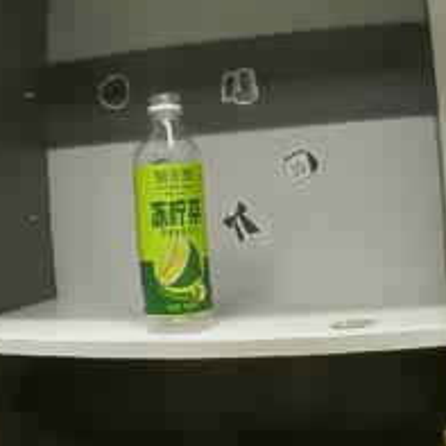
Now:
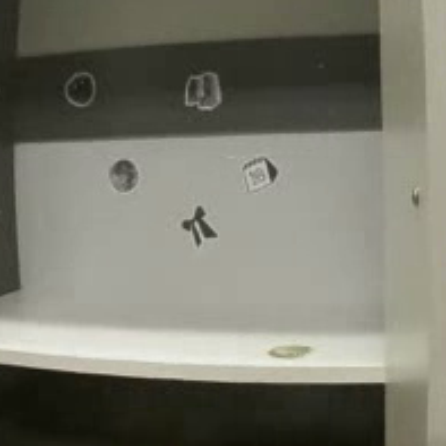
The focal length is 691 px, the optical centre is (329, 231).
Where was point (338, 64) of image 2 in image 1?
[375, 53]
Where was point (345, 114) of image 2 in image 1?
[386, 101]
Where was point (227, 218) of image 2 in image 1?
[270, 213]
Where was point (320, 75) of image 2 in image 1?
[358, 65]
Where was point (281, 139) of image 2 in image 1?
[322, 130]
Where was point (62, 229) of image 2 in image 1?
[99, 232]
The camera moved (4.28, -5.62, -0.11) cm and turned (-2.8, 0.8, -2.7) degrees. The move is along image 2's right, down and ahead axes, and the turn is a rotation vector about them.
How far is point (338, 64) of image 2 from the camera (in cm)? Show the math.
Match in image 1: (375, 53)
Lens distortion: too large to triangulate
Depth ≈ 84.8 cm
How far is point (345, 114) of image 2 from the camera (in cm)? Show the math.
Match in image 1: (386, 101)
Lens distortion: too large to triangulate
Depth ≈ 85.6 cm
